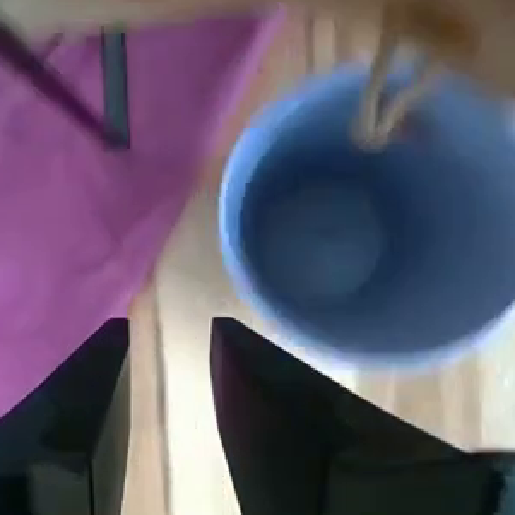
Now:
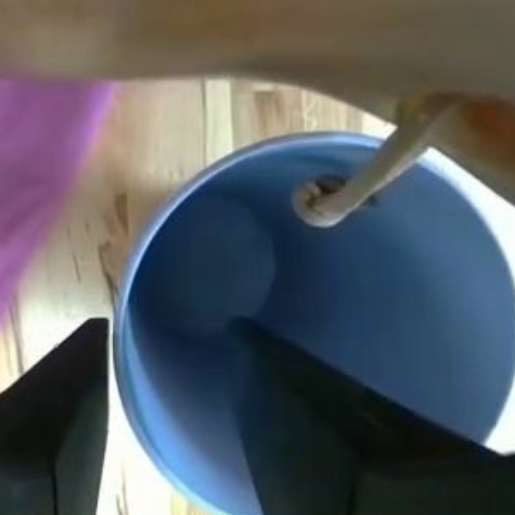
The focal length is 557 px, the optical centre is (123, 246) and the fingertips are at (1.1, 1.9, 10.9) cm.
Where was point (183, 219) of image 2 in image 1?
[290, 193]
